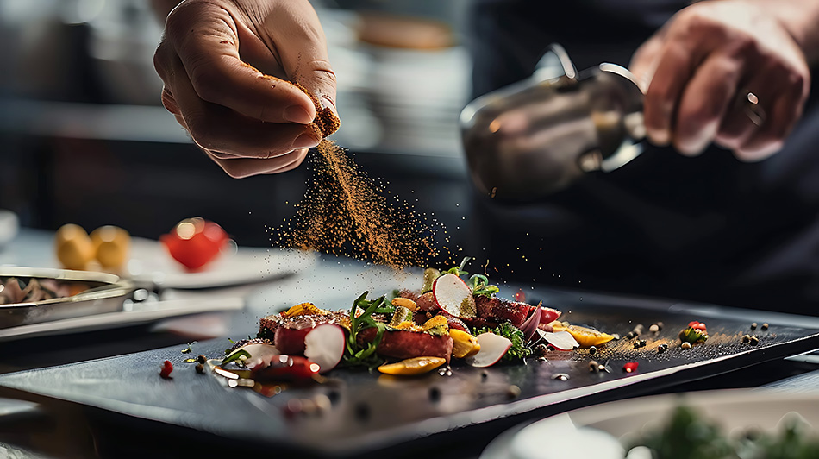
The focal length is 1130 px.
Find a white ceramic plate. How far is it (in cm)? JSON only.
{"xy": [215, 272], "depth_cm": 95.7}
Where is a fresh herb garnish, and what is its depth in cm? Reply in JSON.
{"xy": [365, 323], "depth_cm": 67.3}
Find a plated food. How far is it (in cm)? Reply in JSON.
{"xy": [411, 330], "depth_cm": 66.1}
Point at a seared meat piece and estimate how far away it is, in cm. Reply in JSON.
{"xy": [409, 343], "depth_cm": 65.7}
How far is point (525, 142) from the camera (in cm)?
72.1
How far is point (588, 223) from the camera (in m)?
0.948
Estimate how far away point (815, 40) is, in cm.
83.7
